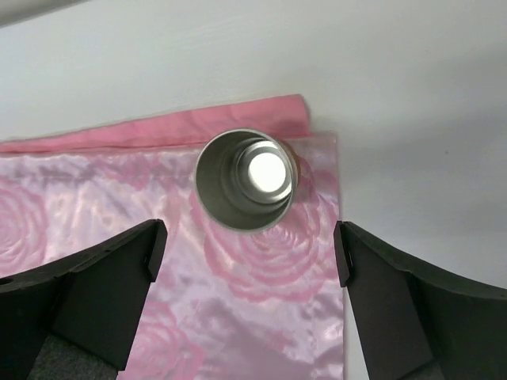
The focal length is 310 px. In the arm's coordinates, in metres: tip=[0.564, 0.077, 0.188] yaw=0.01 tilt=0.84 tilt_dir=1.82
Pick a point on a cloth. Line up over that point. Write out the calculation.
Cloth: at (245, 306)
Spot straight below the gripper: (281, 207)
Offset right in the image ≈ -0.051 m
Offset up in the image ≈ -0.115 m
Image right, in the arm's axes = (cos(yaw), sin(yaw)) = (cos(0.01), sin(0.01)) = (1.000, 0.010)
Image up, in the arm's axes = (-sin(yaw), cos(yaw)) = (-0.010, 1.000)
Move = offset right × image right + offset up × image up = -0.051 × (1.000, 0.010) + (-0.115) × (-0.010, 1.000) = (-0.050, -0.116) m
Target = tip + move = (0.564, 0.077) + (-0.050, -0.116) = (0.514, -0.039) m
Length of the move = √((-0.050)² + (-0.116)²) = 0.126 m
Lined up already (within 0.02 m)? 0.126 ≥ 0.02, so no
